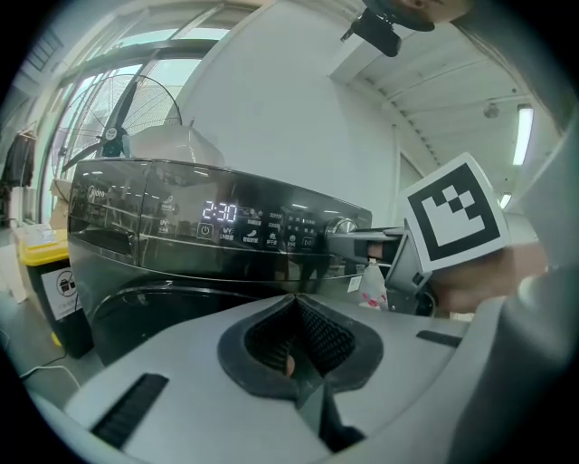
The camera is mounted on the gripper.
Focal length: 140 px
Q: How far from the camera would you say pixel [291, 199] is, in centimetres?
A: That's 18.1 centimetres.
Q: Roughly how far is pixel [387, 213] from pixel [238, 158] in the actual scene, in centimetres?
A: It's about 170.2 centimetres.
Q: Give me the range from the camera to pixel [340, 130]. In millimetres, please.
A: Roughly 1056 millimetres.
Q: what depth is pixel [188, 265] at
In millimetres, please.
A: That's 135 millimetres.
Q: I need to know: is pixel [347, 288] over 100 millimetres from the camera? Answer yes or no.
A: Yes
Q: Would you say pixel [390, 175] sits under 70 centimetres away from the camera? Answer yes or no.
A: No
